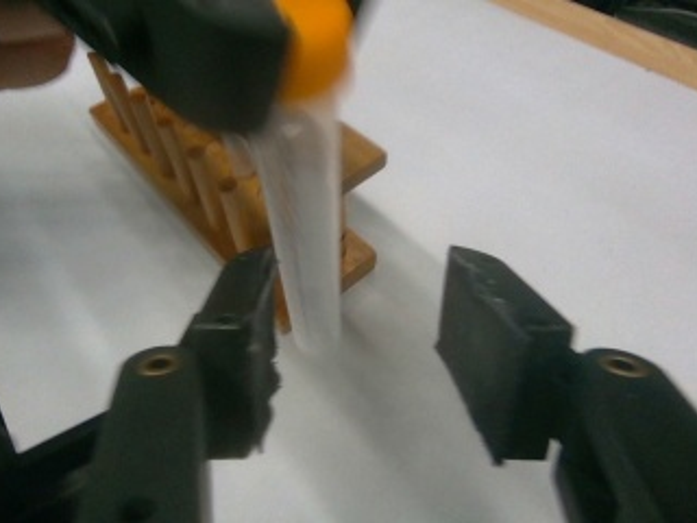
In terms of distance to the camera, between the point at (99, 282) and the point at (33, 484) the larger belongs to the point at (99, 282).
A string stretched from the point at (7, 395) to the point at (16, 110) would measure 10.0 in.
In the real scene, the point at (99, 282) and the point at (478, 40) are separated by 14.5 in, point to point.
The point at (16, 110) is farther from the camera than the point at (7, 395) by 5.4 in.
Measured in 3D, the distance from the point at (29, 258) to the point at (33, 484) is 10.4 in.
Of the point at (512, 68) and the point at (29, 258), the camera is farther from the point at (512, 68).
